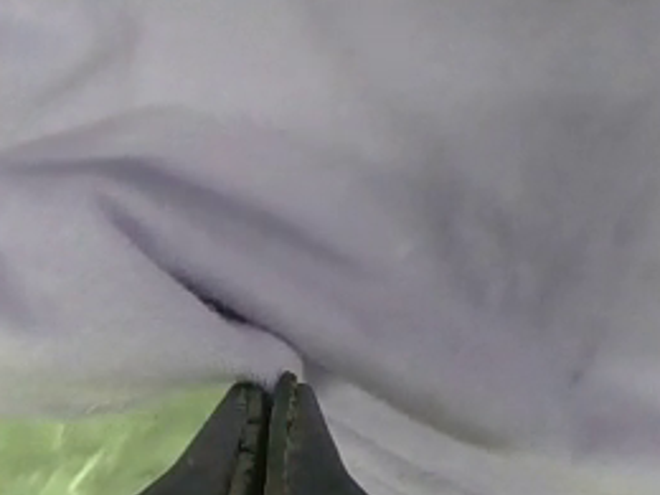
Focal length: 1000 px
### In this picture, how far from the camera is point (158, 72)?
6.5 inches.

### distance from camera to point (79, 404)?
7.2 inches.

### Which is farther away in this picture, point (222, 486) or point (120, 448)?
Point (120, 448).

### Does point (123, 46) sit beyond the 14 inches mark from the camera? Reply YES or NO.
NO.

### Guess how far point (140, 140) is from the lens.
6.6 inches.

